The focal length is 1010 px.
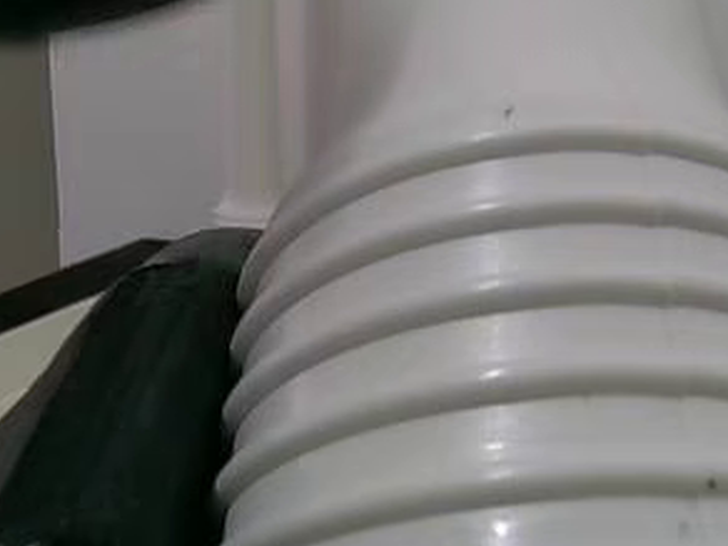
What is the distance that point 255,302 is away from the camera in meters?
0.071

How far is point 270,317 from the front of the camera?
0.070 meters

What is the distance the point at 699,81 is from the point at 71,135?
75.5 centimetres

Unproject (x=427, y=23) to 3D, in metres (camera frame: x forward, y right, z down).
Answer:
(0.076, 0.005, -0.019)

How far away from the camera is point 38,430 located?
6.5 centimetres

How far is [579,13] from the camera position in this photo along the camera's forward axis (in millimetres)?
72

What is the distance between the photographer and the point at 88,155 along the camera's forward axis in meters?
0.776

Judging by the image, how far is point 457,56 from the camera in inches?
2.86

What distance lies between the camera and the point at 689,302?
0.195 feet

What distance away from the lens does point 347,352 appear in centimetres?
6.3

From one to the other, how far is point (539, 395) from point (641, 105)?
22 mm

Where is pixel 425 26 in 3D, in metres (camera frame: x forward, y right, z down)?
(0.076, 0.005, -0.019)

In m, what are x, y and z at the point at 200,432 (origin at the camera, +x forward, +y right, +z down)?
(0.069, -0.011, 0.010)

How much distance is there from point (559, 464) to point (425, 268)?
0.014m

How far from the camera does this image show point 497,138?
63 millimetres

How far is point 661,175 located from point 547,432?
18 millimetres

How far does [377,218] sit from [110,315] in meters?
0.022

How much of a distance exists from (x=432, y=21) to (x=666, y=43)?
0.058ft
